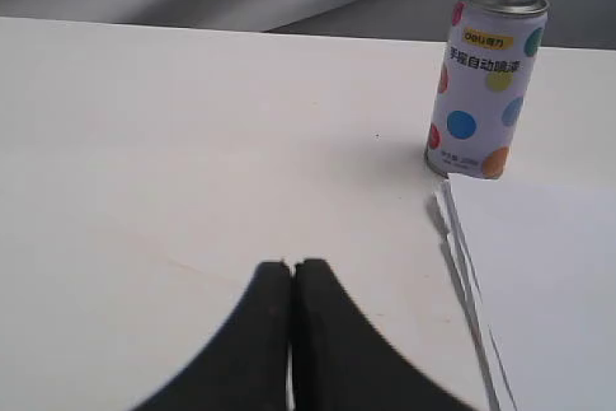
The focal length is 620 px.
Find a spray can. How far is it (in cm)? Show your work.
Pixel: (487, 83)
Edges: (444, 51), (530, 75)
Span in the image = √((530 - 444)² + (75 - 51)²) = 89 px
True span ≈ 5.8 cm
Distance = focal length × true span / span in the image = 620 × 5.8 / 89 = 40.4 cm
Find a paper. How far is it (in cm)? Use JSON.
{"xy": [595, 320], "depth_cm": 35.2}
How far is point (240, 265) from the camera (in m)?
0.378
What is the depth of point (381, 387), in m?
0.077
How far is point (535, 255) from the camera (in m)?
0.394
